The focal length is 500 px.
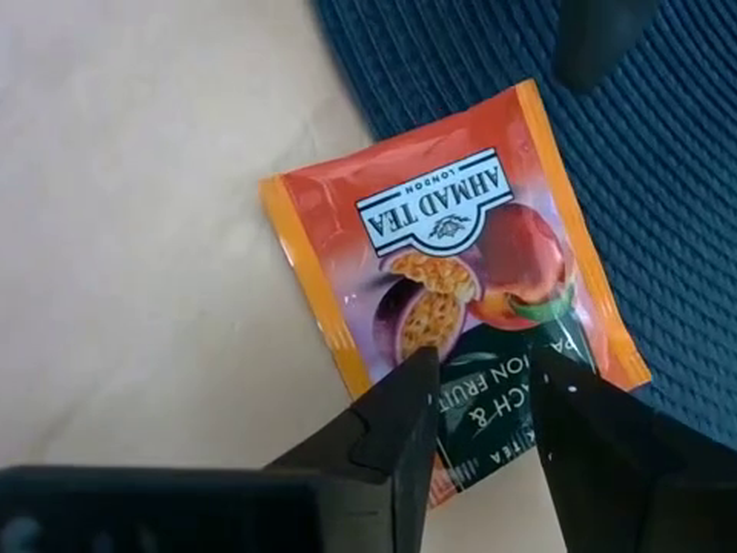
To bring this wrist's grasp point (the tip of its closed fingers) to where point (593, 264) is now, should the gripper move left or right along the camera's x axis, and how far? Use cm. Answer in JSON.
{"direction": "right", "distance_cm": 3.1}

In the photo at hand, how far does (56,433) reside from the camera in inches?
3.57

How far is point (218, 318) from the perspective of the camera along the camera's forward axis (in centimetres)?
9.9

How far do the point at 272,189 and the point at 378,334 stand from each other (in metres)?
0.036

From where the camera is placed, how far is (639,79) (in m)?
0.123

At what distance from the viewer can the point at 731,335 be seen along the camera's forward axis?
0.398ft

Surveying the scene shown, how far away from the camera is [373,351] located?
10.3 centimetres

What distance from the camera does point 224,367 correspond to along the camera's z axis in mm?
98

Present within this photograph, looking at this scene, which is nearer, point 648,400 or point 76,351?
point 76,351

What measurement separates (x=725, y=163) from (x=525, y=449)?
96mm

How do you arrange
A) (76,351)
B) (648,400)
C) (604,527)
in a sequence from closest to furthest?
(604,527)
(76,351)
(648,400)

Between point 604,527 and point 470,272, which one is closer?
point 604,527

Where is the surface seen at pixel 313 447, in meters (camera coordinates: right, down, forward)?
(-0.007, 0.021, 0.063)

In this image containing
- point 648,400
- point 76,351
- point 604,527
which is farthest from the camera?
point 648,400

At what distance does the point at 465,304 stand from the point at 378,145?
0.039 metres

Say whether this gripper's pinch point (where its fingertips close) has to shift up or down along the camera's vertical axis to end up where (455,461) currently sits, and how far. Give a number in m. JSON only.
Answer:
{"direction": "down", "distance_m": 0.019}

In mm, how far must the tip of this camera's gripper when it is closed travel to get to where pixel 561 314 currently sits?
25

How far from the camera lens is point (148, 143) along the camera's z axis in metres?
0.101

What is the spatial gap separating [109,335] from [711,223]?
143 millimetres

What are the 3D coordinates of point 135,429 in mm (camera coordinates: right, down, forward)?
(-41, 27, 93)

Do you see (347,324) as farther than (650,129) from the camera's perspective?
No

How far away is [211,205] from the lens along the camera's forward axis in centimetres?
10.2

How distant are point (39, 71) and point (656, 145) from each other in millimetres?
138

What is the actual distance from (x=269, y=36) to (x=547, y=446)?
0.327 ft

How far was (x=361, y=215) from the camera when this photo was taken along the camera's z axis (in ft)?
0.341

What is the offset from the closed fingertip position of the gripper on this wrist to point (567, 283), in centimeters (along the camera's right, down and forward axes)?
(2.4, -1.9, 0.2)

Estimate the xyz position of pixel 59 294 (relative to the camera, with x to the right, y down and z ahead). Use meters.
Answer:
(-0.054, 0.003, 0.093)
